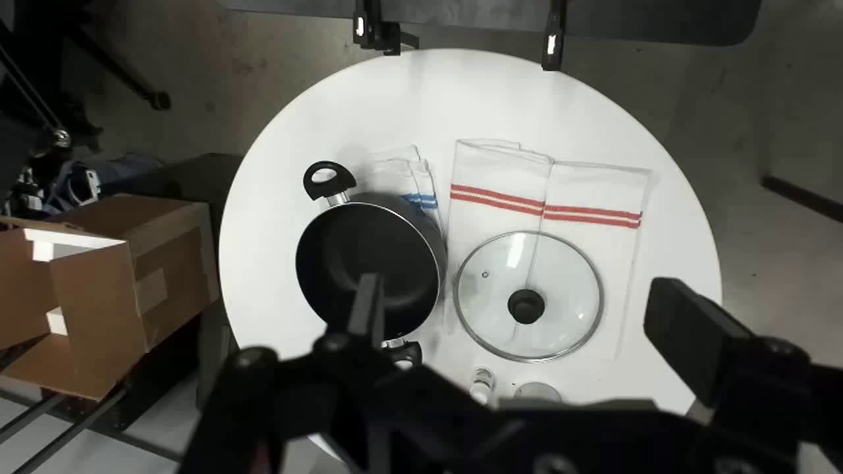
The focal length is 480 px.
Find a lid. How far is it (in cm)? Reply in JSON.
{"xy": [527, 303], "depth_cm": 78.4}
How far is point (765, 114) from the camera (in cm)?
129.5
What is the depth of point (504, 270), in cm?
82.8
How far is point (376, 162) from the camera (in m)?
0.82
